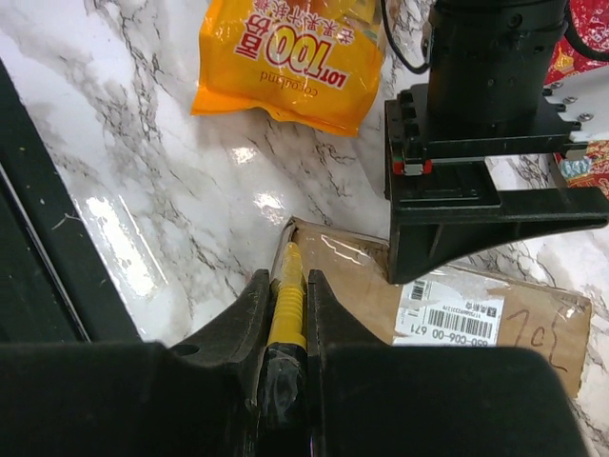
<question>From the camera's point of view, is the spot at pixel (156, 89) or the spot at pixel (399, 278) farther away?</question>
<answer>the spot at pixel (156, 89)</answer>
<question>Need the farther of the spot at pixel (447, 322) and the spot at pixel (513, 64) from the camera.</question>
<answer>the spot at pixel (447, 322)</answer>
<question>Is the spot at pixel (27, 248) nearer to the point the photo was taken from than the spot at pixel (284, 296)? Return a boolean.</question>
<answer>false</answer>
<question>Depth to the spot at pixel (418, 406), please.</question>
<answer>3.2 cm</answer>
